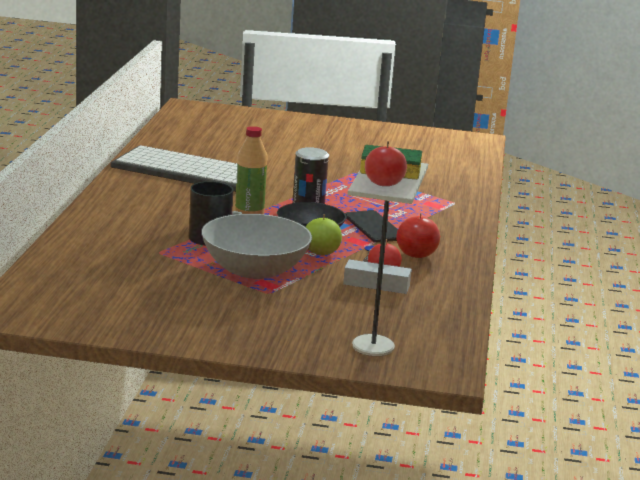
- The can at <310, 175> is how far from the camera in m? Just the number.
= 2.65
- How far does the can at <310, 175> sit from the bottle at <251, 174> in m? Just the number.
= 0.12
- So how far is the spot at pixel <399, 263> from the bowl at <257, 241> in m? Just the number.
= 0.27
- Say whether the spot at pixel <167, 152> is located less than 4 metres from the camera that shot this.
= yes
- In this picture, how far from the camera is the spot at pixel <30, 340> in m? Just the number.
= 2.11
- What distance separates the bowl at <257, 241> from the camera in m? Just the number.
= 2.47
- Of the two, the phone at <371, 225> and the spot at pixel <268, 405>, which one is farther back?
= spot at pixel <268, 405>
